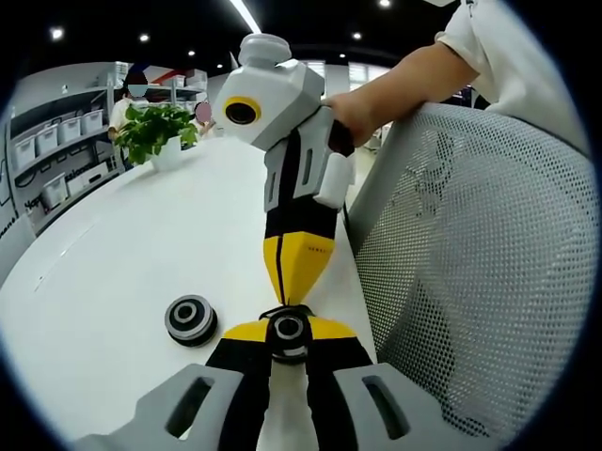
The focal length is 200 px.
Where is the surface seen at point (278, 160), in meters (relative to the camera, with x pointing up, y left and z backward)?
(0.056, 0.014, -0.156)

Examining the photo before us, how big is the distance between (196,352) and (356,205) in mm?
251

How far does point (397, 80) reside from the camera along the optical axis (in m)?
0.159

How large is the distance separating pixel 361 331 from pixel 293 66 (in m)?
0.200

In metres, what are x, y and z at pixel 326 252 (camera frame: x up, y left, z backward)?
(-0.014, -0.018, -0.118)

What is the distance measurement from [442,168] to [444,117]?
6.3cm

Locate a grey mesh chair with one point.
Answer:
(470, 272)

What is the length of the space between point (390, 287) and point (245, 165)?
19.94 inches

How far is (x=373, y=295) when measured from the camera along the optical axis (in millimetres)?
182

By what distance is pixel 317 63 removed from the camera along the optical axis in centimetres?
411.7

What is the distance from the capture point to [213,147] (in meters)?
0.993

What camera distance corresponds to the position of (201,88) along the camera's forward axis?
3.125 meters

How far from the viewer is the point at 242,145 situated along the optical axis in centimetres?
94.9

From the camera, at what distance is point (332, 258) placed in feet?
0.670

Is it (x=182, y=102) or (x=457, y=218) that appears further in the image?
(x=182, y=102)

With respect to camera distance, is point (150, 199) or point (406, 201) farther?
point (150, 199)

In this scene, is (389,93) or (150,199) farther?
(150,199)

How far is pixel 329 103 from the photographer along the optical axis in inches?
6.18
